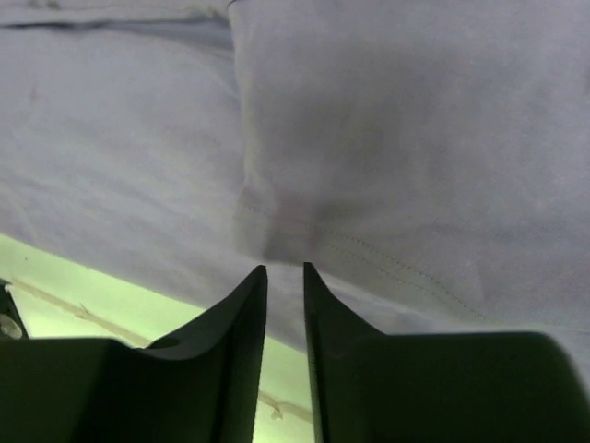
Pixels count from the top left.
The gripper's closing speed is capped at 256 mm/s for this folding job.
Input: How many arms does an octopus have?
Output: An octopus has eight arms.
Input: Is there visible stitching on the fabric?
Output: Yes, there is
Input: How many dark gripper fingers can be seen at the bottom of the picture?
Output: There are two dark gripper fingers.
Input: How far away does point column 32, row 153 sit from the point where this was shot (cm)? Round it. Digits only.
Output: 22
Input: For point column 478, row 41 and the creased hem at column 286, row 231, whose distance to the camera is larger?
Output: creased hem at column 286, row 231
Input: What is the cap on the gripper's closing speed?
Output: 256 mm/s
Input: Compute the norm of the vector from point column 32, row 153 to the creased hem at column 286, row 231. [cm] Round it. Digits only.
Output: 18
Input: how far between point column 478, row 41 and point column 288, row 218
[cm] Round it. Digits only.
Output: 9
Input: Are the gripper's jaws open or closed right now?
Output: Slightly open
